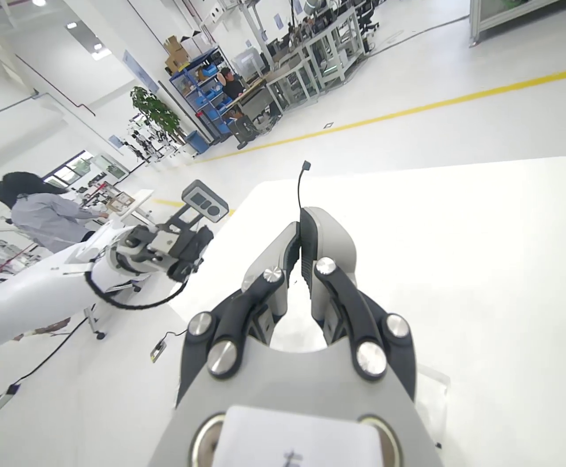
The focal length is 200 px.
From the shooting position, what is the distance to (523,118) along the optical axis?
1.291 metres

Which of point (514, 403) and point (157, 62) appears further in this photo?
point (157, 62)

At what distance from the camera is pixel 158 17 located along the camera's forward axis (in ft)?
13.298

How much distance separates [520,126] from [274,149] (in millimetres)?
2573

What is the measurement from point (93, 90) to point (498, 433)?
27.272 feet

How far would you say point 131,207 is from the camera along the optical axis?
2399mm

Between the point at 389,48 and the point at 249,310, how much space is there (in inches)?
185.33

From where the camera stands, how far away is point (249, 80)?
12.769 ft

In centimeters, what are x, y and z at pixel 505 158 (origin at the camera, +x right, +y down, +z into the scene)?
(124.1, -36.4, 119.1)

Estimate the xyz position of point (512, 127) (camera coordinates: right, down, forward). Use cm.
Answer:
(139.2, -59.9, 129.2)

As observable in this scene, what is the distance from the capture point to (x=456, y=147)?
142.1 centimetres

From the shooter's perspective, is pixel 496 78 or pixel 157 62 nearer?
pixel 496 78

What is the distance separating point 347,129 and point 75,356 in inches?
150.07

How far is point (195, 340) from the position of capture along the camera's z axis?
0.065 meters

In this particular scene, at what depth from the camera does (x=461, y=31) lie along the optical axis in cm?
249.8

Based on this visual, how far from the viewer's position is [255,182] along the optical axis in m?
2.612

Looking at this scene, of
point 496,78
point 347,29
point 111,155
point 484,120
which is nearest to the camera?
point 484,120

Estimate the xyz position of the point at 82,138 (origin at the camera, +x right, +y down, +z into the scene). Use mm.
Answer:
(-5728, -2111, 5184)

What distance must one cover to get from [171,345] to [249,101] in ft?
13.184

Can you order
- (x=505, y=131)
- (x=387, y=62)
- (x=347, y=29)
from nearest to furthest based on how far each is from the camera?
1. (x=505, y=131)
2. (x=387, y=62)
3. (x=347, y=29)

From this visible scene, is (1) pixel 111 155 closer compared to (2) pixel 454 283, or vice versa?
(2) pixel 454 283

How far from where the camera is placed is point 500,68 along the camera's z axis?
170.6cm

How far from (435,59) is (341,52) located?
1.775 metres
